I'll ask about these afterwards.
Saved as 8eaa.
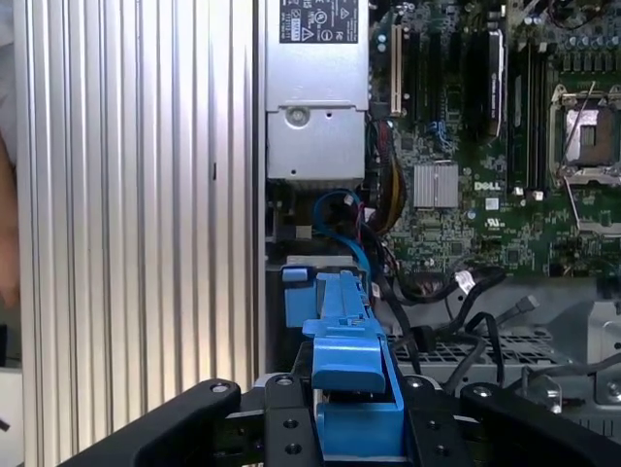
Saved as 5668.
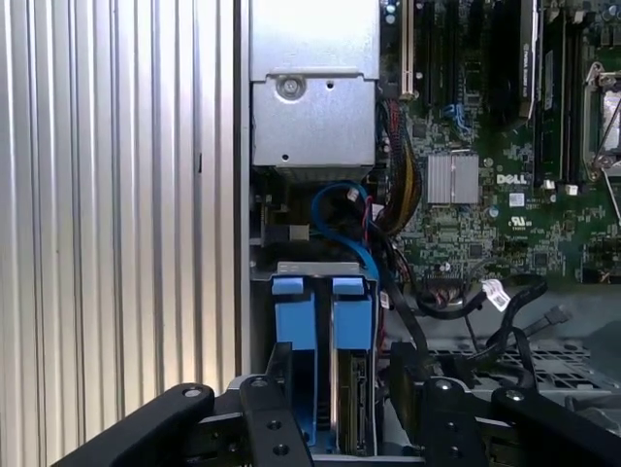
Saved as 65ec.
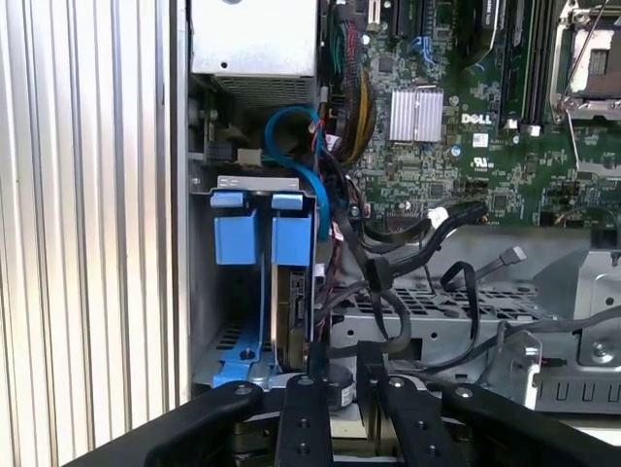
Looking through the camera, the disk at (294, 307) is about 0.222 m away.
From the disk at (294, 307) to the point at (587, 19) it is 0.344 m.
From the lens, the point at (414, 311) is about 0.292 m away.
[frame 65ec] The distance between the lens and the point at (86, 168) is 0.363 m.
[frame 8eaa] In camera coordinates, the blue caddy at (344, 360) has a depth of 0.109 m.
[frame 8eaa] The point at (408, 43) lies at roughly 0.376 m from the camera.
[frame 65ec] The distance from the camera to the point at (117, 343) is 0.385 m.
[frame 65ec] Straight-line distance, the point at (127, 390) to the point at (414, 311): 0.303 m.
